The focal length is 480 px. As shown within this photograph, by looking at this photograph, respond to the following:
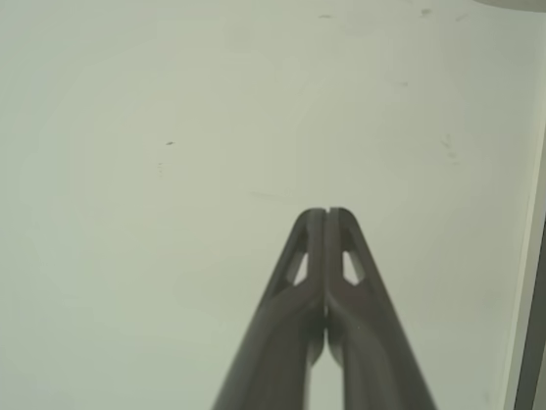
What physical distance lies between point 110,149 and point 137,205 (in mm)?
85

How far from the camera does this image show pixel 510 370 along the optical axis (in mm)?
825

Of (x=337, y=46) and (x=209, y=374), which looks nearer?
(x=337, y=46)

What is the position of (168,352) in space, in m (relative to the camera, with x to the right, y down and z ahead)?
(-0.170, 0.240, 0.808)

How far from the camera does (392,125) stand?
650 millimetres

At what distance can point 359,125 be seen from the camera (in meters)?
0.65

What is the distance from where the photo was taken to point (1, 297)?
764 millimetres

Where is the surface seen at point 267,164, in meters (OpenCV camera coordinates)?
(-0.008, -0.058, 0.675)

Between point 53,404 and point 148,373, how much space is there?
175 millimetres

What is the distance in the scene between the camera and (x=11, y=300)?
30.16 inches

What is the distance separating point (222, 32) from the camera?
60.7 cm

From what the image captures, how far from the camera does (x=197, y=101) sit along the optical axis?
642mm

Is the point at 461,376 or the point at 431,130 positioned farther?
the point at 461,376

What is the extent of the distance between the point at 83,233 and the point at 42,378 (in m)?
0.28

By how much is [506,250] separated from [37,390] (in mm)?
805

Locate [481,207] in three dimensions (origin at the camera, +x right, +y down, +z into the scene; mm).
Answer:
(320, 3, 699)

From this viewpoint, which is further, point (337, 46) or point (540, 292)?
point (540, 292)

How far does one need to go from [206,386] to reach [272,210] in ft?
1.11

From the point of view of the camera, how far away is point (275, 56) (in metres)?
0.62

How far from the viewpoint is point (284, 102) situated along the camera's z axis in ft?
2.10

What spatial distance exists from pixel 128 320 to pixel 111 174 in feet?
0.80
